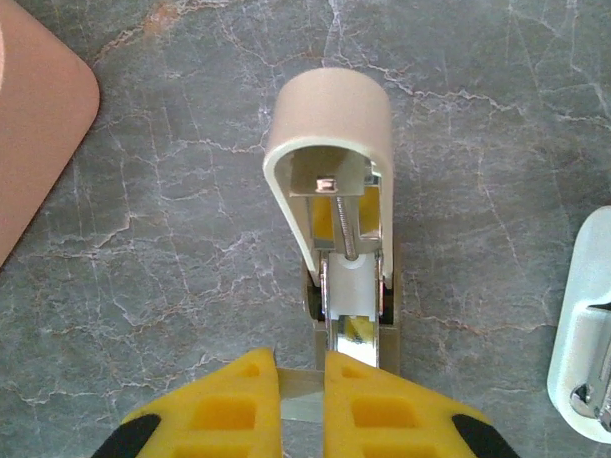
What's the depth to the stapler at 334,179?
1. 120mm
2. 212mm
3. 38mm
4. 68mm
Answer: 4
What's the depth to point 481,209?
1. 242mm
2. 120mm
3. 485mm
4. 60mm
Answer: 2
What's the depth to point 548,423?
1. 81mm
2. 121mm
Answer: 2
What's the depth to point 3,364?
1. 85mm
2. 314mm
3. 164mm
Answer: 3
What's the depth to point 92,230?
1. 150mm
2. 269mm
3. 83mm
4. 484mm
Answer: 1
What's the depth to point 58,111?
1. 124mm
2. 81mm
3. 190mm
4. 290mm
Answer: 1
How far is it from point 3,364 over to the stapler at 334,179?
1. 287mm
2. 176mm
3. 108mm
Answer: 2
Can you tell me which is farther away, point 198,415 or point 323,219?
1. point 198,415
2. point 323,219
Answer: 2
